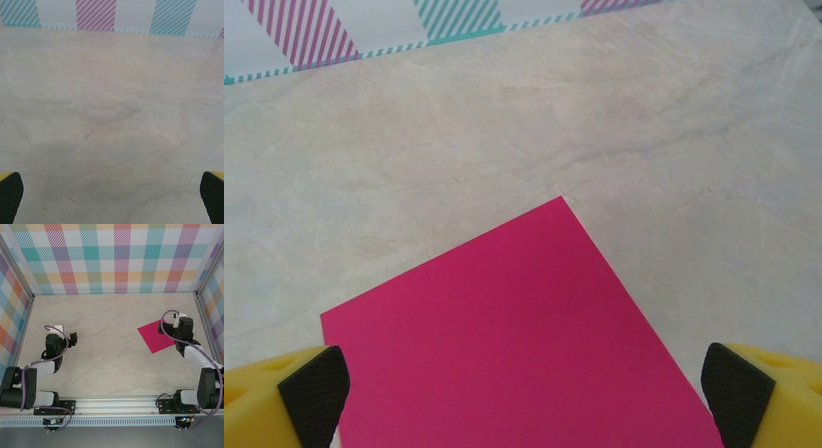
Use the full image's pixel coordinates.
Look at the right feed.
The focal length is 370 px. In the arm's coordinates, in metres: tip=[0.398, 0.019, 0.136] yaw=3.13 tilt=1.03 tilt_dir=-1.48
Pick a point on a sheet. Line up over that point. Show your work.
Sheet: at (513, 344)
Where the gripper would land: (561, 413)
Gap right in the picture ≈ -0.026 m
Gap up in the picture ≈ 0.038 m
Picture right, in the arm's axes = (cos(yaw), sin(yaw)) = (cos(3.13), sin(3.13)) = (-1.000, 0.012)
Picture up, in the arm's axes = (-sin(yaw), cos(yaw)) = (-0.012, -1.000)
Move = gap right * picture right + gap up * picture up = -0.026 * (-1.000, 0.012) + 0.038 * (-0.012, -1.000) = (0.026, -0.038) m
Target = tip + move = (0.398, 0.019) + (0.026, -0.038) = (0.424, -0.019) m
Length of the move = sqrt(0.026^2 + (-0.038)^2) = 0.046 m
Lined up before moving (within 0.02 m)? 0.046 >= 0.02, so no
